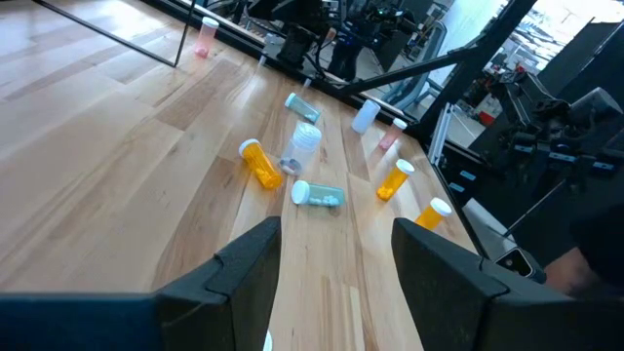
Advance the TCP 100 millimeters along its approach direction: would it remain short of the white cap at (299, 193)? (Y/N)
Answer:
Y
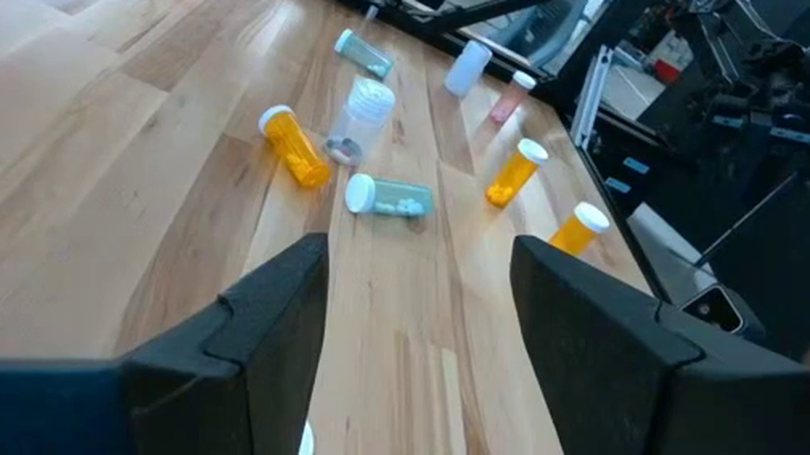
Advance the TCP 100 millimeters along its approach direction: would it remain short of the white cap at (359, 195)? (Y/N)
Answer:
Y
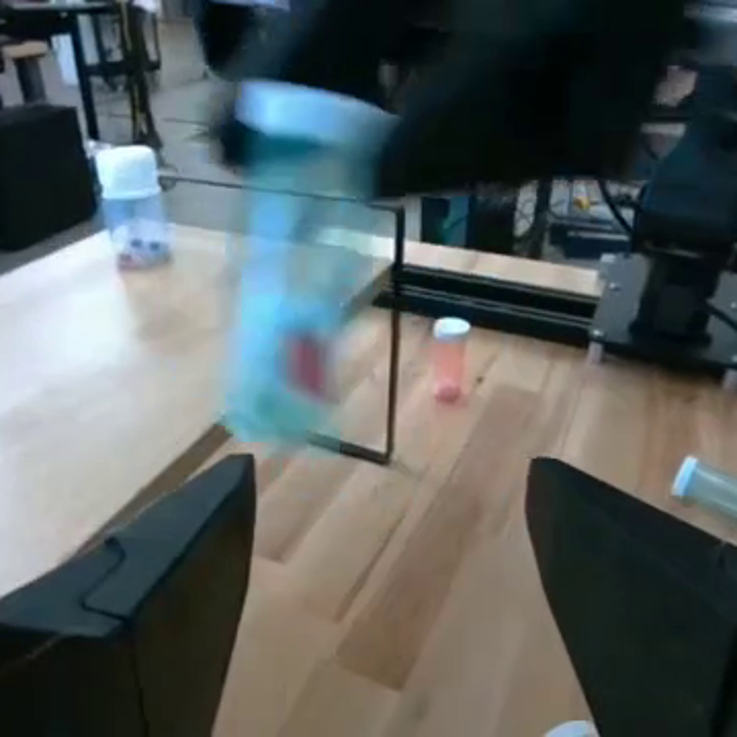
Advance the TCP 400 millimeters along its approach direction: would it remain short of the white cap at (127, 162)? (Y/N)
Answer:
N
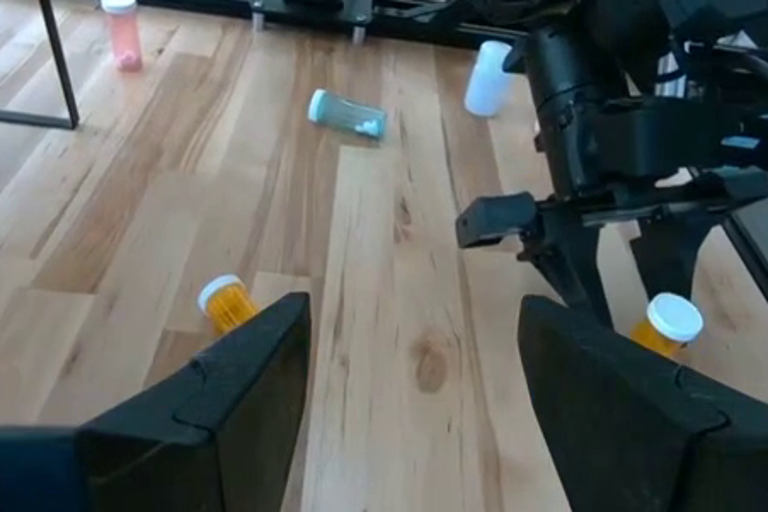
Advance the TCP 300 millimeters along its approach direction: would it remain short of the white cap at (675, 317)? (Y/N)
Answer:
N
